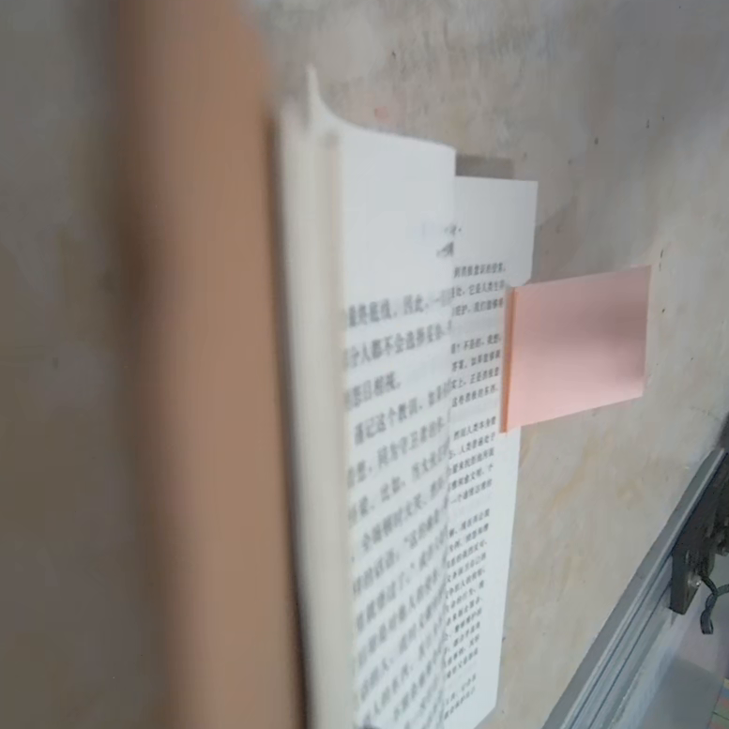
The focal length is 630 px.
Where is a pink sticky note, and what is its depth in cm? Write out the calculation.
Pixel: (576, 359)
Endpoints: (574, 412), (579, 277)
Size in pixels = √((579 - 574)² + (412 - 277)²) = 135 px
Real size ≈ 4.8 cm
Depth = focal length × real size / size in pixels = 630 × 4.8 / 135 = 22.4 cm
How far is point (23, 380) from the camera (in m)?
0.117
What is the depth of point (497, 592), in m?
0.266
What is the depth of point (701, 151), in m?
0.366
